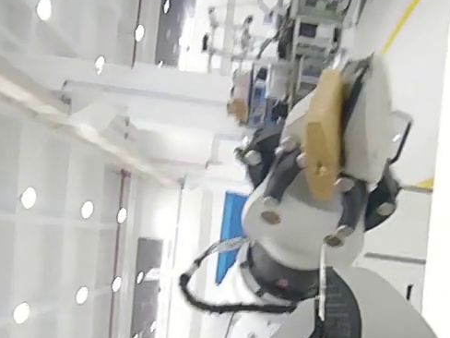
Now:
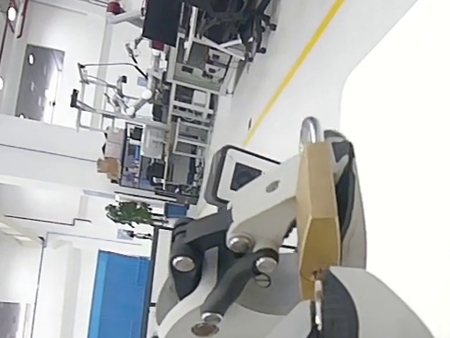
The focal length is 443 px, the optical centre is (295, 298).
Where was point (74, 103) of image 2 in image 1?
[205, 48]
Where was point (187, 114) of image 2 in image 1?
[310, 51]
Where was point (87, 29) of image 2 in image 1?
out of view
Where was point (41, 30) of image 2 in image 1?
out of view
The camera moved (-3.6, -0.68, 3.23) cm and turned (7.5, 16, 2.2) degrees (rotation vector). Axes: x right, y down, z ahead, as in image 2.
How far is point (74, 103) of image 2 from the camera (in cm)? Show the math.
In image 1: (205, 48)
Lens distortion: too large to triangulate
Estimated depth ≈ 573.8 cm
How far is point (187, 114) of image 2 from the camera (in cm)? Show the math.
In image 1: (310, 51)
Lens distortion: small
With the camera's turn undone = (310, 51) rotated by (-7.5, -16, -2.2) degrees = (179, 118)
Shift in x = 179 - 187 = -8 px, too small to triangulate
Estimated depth ≈ 545.1 cm
